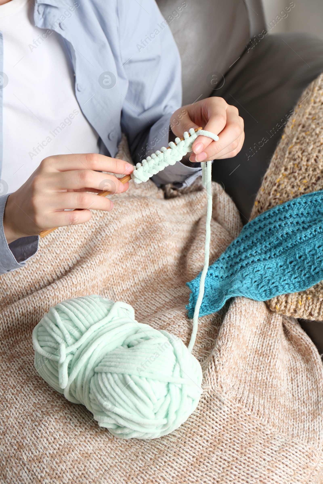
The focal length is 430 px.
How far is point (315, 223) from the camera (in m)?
0.59
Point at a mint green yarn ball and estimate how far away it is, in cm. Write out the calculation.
Pixel: (116, 367)
Edge pixels: (39, 321), (192, 411)
Size in pixels = sqrt((192 - 39)**2 + (411 - 321)**2) = 178 px
True size ~ 18.5 cm
Depth = focal length * true size / size in pixels = 430 * 18.5 / 178 = 44.7 cm
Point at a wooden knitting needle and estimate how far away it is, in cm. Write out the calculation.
Pixel: (100, 194)
Edge pixels: (40, 236), (202, 128)
Size in pixels = sqrt((202 - 40)**2 + (236 - 128)**2) = 195 px
True size ~ 21.9 cm
Depth = focal length * true size / size in pixels = 430 * 21.9 / 195 = 48.3 cm
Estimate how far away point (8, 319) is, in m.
0.56
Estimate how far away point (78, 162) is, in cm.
46.4
